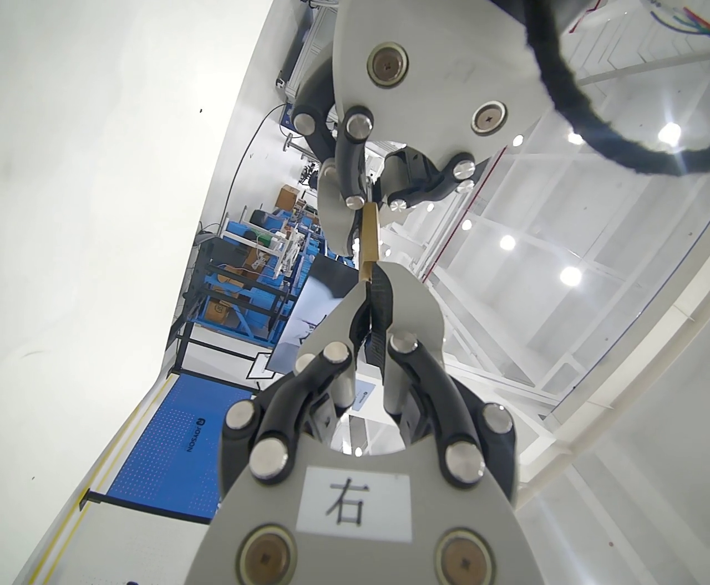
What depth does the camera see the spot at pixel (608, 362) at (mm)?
3546 millimeters
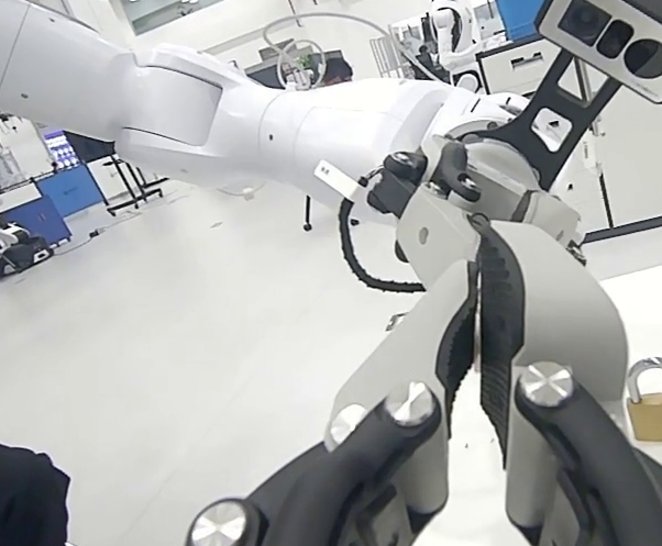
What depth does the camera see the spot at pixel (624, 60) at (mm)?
187 millimeters
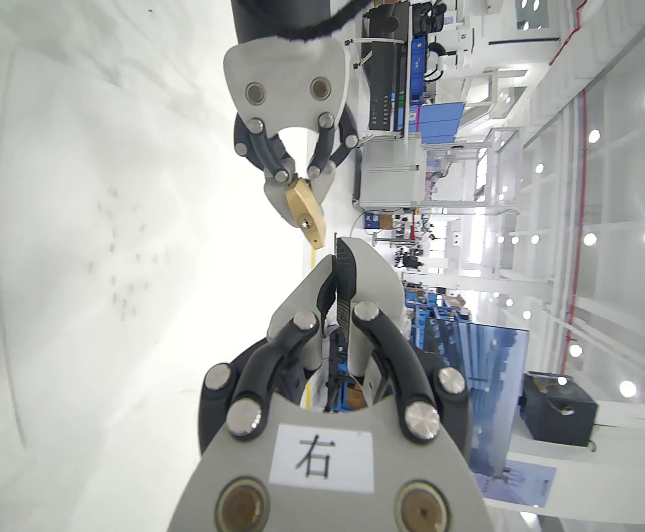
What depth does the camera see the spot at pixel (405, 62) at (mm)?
2619 millimeters
